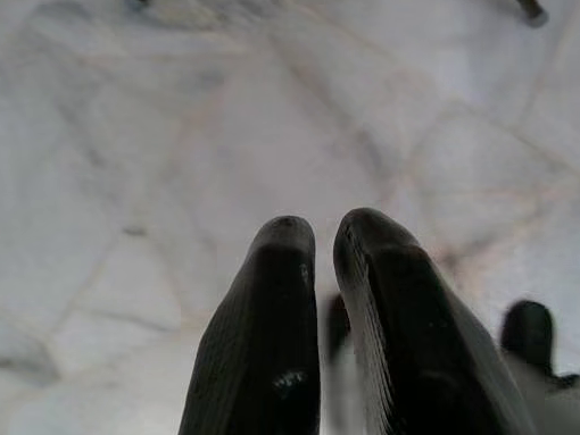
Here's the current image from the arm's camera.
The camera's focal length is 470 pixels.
How far does the camera sit from pixel (x=59, y=369), in inches? No need to be exact. -> 26
how far away is pixel (x=59, y=369) from pixel (x=391, y=9)
Measure in inches. No need to be exact. -> 30
Pixel (x=422, y=142) from pixel (x=353, y=5), distance, in inches? No need to be exact. -> 11
Tell me the distance from the viewpoint to pixel (x=148, y=253). Measure in inches. No need to be exact. -> 27
How far does pixel (x=391, y=9) lie from the point of view of this shot, in inches? No need to be exact. -> 30
Along the viewing direction, how far away is pixel (x=139, y=279), in inches? No need to be exact. -> 26
